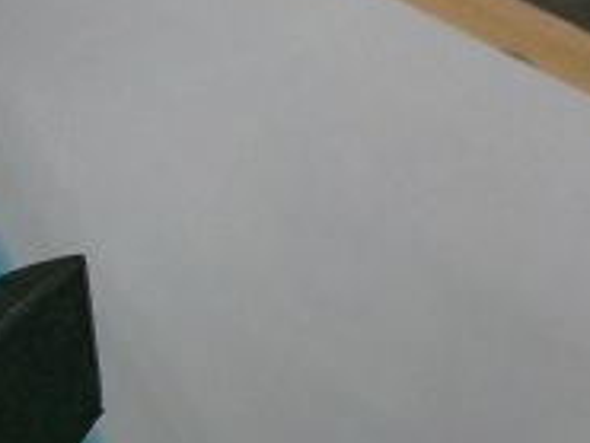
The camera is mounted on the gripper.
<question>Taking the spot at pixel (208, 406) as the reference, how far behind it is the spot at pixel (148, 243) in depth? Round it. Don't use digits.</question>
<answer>four centimetres</answer>
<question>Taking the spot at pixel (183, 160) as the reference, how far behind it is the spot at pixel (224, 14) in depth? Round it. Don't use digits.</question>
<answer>seven centimetres</answer>
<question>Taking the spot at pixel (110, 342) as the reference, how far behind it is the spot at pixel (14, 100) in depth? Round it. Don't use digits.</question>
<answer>seven centimetres</answer>
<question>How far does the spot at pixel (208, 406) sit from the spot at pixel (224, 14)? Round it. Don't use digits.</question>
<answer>twenty-one centimetres</answer>
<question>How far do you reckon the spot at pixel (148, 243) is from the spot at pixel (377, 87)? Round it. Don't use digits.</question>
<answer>fourteen centimetres</answer>
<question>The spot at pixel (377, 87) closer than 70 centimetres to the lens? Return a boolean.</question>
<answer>true</answer>
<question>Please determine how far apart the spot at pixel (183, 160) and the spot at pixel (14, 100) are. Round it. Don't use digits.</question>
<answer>eight centimetres</answer>
